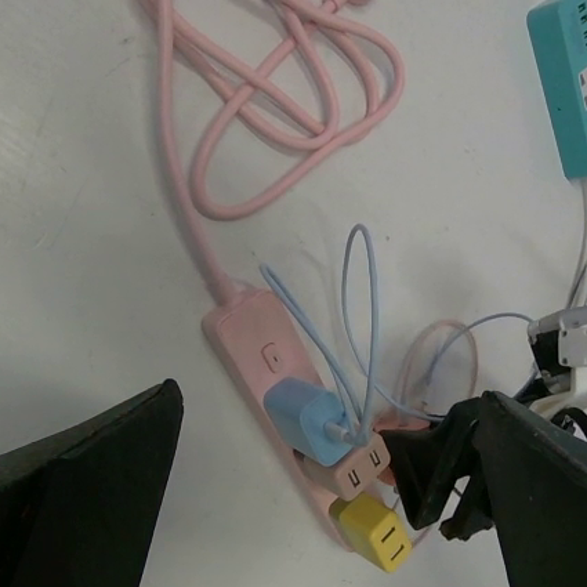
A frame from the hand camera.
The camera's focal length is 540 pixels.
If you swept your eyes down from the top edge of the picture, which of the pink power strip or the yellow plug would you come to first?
the pink power strip

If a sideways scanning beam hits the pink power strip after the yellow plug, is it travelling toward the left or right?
left

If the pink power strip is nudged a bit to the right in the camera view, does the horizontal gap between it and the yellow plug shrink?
yes

